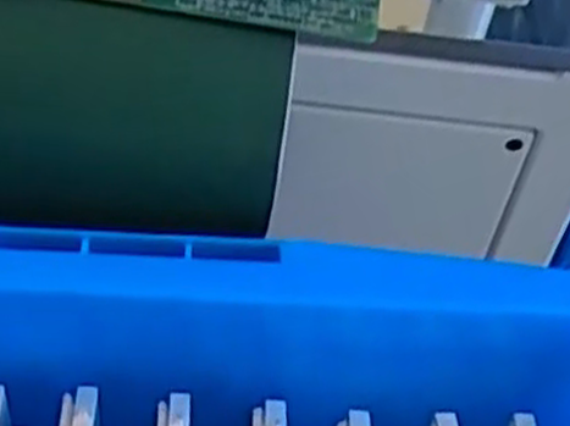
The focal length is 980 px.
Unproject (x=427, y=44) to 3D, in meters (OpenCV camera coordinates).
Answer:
(0.079, -0.095, 0.565)

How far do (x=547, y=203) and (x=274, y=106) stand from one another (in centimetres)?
33.4

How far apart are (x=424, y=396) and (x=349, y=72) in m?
0.245

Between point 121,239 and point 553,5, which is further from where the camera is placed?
point 553,5

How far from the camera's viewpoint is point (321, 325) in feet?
1.167

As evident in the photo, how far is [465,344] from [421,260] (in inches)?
1.37

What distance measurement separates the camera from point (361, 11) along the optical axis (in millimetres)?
385

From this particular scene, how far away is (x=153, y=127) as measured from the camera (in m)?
0.393

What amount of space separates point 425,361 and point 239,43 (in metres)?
0.137

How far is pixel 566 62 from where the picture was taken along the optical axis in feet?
1.882

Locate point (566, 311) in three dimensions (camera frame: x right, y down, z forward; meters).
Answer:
(0.101, 0.036, 0.368)

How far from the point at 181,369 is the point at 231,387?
0.067 ft

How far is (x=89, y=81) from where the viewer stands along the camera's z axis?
0.381 m

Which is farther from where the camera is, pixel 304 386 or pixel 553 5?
pixel 553 5

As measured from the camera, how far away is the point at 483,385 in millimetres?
380

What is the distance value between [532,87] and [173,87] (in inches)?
10.90

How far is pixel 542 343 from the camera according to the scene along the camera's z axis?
374mm

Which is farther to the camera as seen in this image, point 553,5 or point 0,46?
point 553,5

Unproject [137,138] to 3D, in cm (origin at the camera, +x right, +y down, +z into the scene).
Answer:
(-6.0, -3.0, 39.4)

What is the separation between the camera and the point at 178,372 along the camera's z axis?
0.355 metres

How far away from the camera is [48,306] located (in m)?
0.342
